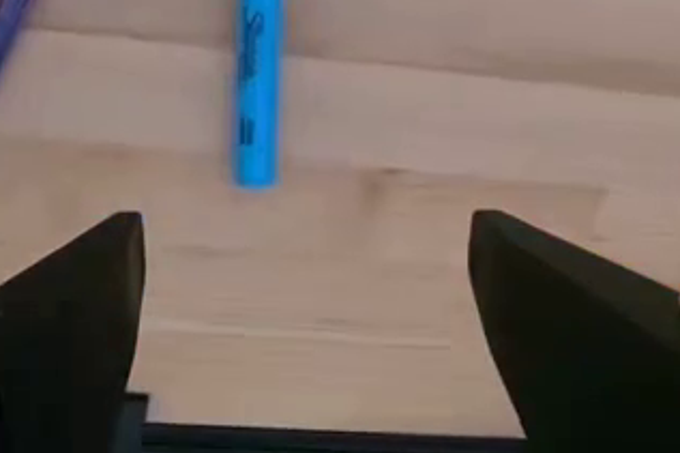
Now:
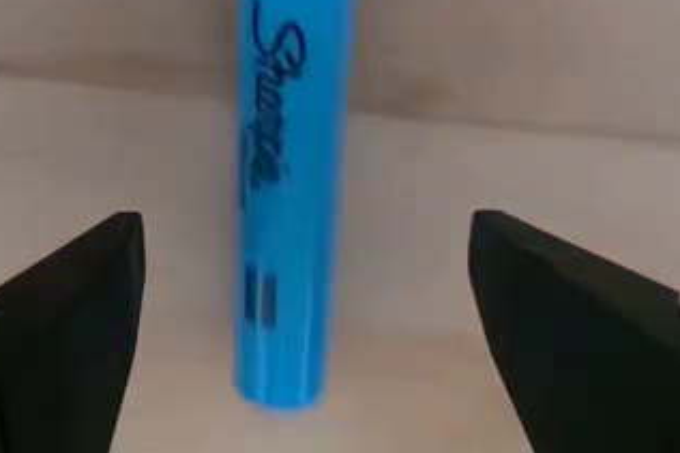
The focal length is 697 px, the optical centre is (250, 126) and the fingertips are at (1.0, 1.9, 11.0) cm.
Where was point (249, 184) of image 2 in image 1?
[241, 80]
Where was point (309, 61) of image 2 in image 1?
[266, 27]
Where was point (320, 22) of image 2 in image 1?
[270, 13]
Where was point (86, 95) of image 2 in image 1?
[169, 48]
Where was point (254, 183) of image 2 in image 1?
[244, 79]
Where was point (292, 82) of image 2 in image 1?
[259, 36]
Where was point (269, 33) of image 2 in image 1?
[250, 17]
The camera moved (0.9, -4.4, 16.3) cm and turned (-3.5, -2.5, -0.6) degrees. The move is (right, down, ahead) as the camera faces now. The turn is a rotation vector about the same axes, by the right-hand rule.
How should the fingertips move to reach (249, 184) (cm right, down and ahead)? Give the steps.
Match in image 1: (241, 80)
Lens distortion: small
Corrected for the turn = (241, 80) rotated by (3.5, 2.5, 0.6) degrees = (272, 37)
Parallax in y = 37 − 184 = -147 px
Pixels from centre = 37 − 126 = -89 px
Depth = (focal length × move down − pixels from centre × move ahead) / parallax = (697 × (-4.4) − (-89) × 16.3) / (-147) = (-3066.8 − (-1450.7)) / (-147) = -1616.1 / (-147) = 11.0 cm
Right of the camera = (x − centre x) × depth / focal length = (249 − 250) × 11.0 / 697 = 0.0 cm
Down from the camera = (y − centre y) × depth / focal length = (184 − 126) × 11.0 / 697 = 0.9 cm
Offset = (right, down, depth) − fingertips = (0.0, 0.9, 11.0) − (1.0, 1.9, 11.0) = (-1.0, -1.0, 0.0) cm
Between the fingers? yes
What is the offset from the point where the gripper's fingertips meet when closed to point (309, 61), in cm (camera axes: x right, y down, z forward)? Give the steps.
Match in image 1: (266, 27)
Lens distortion: small
Corrected for the turn = (266, 27) rotated by (3.5, 2.5, 0.6) degrees = (298, -17)
Parallax in y = -17 − 61 = -78 px
Pixels from centre = -17 − 126 = -143 px
Depth = (focal length × move down − pixels from centre × move ahead) / parallax = (697 × (-4.4) − (-143) × 16.3) / (-78) = (-3066.8 − (-2330.9)) / (-78) = -735.9 / (-78) = 9.4 cm
Right of the camera = (x − centre x) × depth / focal length = (309 − 250) × 9.4 / 697 = 0.8 cm
Down from the camera = (y − centre y) × depth / focal length = (61 − 126) × 9.4 / 697 = -0.9 cm
Offset = (right, down, depth) − fingertips = (0.8, -0.9, 9.4) − (1.0, 1.9, 11.0) = (-0.2, -2.8, -1.6) cm
Between the fingers? no
